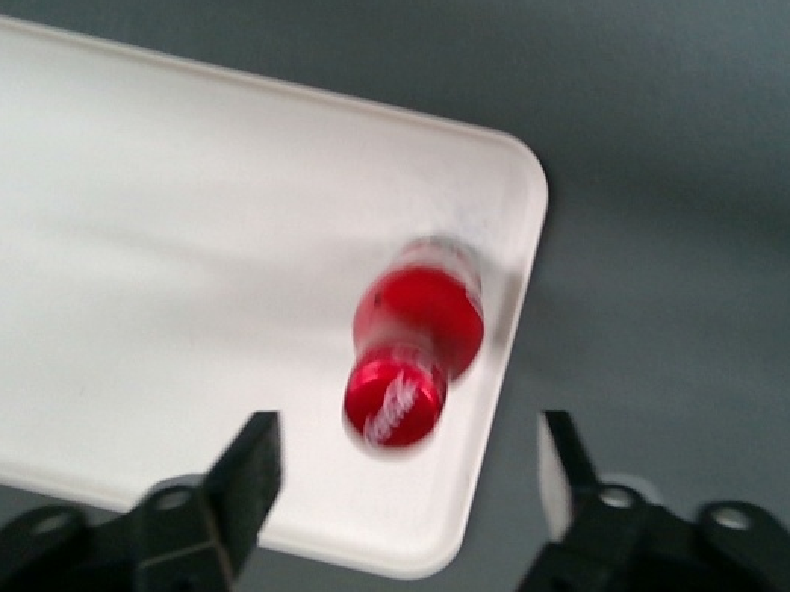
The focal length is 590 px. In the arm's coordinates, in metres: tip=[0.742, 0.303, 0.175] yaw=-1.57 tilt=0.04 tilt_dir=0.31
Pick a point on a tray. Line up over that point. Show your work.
Tray: at (176, 218)
Spot straight below the gripper: (406, 417)
Error right in the picture ~ -0.144 m
Error up in the picture ~ 0.049 m
Picture right, in the arm's axes = (cos(yaw), sin(yaw)) = (cos(-1.57), sin(-1.57)) = (0.001, -1.000)
Picture up, in the arm's axes = (-sin(yaw), cos(yaw)) = (1.000, 0.001)
Move = error right * picture right + error up * picture up = -0.144 * (0.001, -1.000) + 0.049 * (1.000, 0.001) = (0.049, 0.144) m
Target = tip + move = (0.742, 0.303) + (0.049, 0.144) = (0.791, 0.447) m
Distance to move = sqrt(0.049**2 + 0.144**2) = 0.152 m
Lined up already (within 0.02 m)? 0.152 >= 0.02, so no
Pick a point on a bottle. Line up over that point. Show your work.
Bottle: at (409, 338)
Spot straight below the gripper: (406, 417)
Error right in the picture ~ 0.000 m
Error up in the picture ~ 0.018 m
Picture right, in the arm's axes = (cos(yaw), sin(yaw)) = (cos(-1.57), sin(-1.57)) = (0.001, -1.000)
Picture up, in the arm's axes = (-sin(yaw), cos(yaw)) = (1.000, 0.001)
Move = error right * picture right + error up * picture up = 0.000 * (0.001, -1.000) + 0.018 * (1.000, 0.001) = (0.018, 0.000) m
Target = tip + move = (0.742, 0.303) + (0.018, 0.000) = (0.760, 0.303) m
Distance to move = sqrt(0.018**2 + 0.000**2) = 0.018 m
Lined up already (within 0.02 m)? 0.018 < 0.02, so yes
